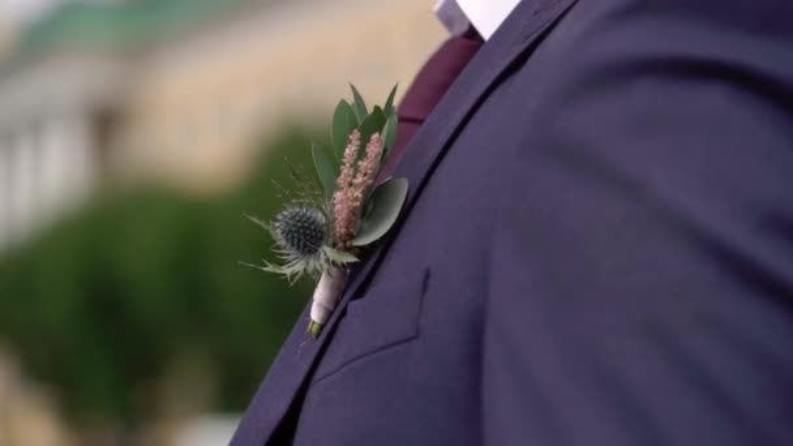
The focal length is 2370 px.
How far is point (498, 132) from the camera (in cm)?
110.4
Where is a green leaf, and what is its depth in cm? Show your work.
Pixel: (381, 211)
Edge pixels: (360, 245), (402, 179)
Span in the image = √((402 − 360)² + (245 − 179)²) = 78 px
Real span ≈ 3.9 cm
Distance from the camera = focal length × real span / span in the image = 2370 × 3.9 / 78 = 118.5 cm
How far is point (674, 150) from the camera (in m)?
1.00
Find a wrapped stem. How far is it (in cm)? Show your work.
Pixel: (326, 297)
Edge pixels: (312, 335), (338, 267)
Span in the image = √((338 − 312)² + (335 − 267)²) = 73 px
Real span ≈ 3.7 cm
Distance from the camera = focal length × real span / span in the image = 2370 × 3.7 / 73 = 120.1 cm
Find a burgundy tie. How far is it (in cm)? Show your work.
Pixel: (431, 89)
Edge pixels: (381, 176), (471, 28)
Span in the image = √((471 − 381)² + (176 − 28)²) = 173 px
Real span ≈ 10.4 cm
Distance from the camera = focal length × real span / span in the image = 2370 × 10.4 / 173 = 142.5 cm
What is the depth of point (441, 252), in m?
1.11
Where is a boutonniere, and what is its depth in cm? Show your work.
Pixel: (337, 204)
Edge pixels: (308, 329), (391, 89)
Span in the image = √((391 − 308)² + (329 − 89)²) = 254 px
Real span ≈ 13.3 cm
Distance from the camera = focal length × real span / span in the image = 2370 × 13.3 / 254 = 124.1 cm
